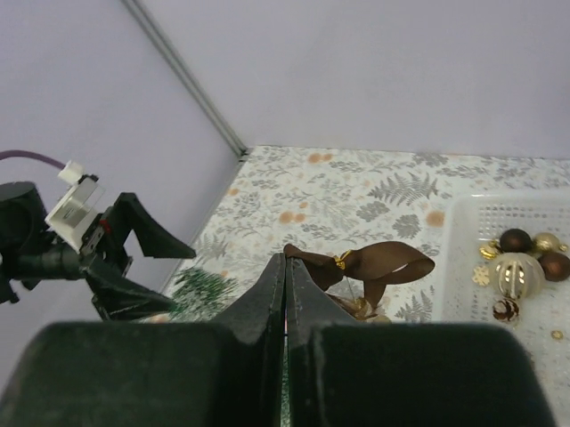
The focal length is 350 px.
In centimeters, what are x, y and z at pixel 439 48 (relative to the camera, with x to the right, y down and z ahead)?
(26.5, -29.6, 60.5)

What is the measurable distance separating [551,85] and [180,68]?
82.7 centimetres

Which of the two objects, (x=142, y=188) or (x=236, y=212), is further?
(x=236, y=212)

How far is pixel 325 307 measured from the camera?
0.09 metres

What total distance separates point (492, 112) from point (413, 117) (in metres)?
0.15

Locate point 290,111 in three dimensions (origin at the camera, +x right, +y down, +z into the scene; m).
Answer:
(0.006, -0.278, 0.917)

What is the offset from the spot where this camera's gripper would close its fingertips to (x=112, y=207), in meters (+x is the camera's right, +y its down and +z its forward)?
(-0.213, -0.031, 0.274)

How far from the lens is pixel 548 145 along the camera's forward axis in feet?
2.22

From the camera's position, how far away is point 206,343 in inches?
1.28

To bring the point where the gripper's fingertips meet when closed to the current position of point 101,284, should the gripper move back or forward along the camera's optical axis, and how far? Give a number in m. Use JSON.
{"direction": "forward", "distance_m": 0.216}

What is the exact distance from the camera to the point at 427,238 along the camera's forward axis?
70.7 cm

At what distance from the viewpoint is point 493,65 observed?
1.936 ft

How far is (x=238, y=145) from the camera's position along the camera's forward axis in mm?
1146

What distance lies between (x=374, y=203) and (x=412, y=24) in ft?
1.22

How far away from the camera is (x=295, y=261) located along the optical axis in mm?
128

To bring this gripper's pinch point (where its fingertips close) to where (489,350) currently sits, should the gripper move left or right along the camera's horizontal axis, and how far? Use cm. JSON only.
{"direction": "right", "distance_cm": 2.0}

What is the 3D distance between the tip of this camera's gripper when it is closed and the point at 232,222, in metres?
0.83

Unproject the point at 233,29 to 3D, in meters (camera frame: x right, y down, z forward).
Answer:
(-0.120, -0.412, 0.760)

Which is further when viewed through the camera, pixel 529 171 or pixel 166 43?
pixel 166 43

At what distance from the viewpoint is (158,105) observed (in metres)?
0.91

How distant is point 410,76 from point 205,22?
1.529 ft

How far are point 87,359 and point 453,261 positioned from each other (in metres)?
0.63

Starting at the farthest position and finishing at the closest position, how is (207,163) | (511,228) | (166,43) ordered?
(207,163)
(166,43)
(511,228)

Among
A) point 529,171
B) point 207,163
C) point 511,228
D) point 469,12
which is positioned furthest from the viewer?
point 207,163

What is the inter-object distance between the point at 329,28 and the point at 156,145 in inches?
20.99

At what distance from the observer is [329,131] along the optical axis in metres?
0.92

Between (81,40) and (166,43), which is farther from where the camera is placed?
(166,43)
